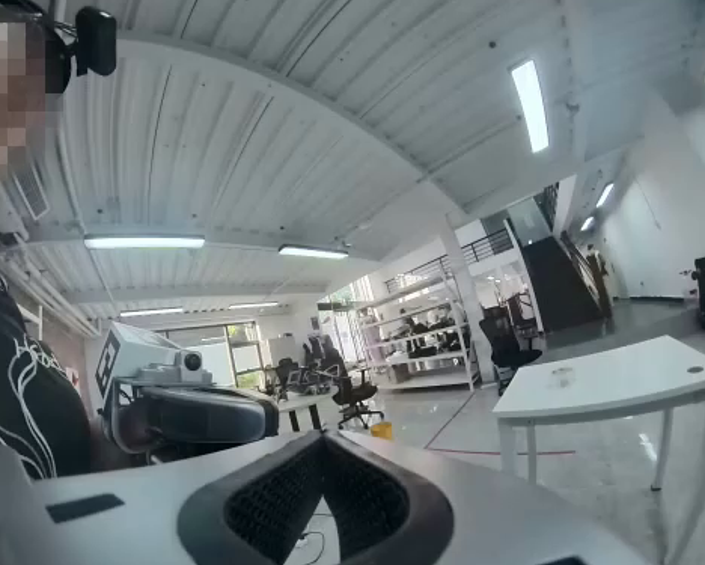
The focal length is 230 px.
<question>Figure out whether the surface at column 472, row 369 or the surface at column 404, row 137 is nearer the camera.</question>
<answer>surface at column 404, row 137</answer>
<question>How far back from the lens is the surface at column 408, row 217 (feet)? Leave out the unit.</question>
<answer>12.3</answer>
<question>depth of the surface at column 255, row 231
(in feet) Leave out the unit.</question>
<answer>9.7</answer>
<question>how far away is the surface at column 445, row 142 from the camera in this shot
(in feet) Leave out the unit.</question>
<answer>7.5</answer>
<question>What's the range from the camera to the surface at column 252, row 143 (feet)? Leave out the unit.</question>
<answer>5.6</answer>
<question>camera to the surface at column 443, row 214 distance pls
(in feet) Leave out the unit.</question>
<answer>12.8</answer>
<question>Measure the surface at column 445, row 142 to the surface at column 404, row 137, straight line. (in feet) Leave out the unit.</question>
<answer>1.7</answer>
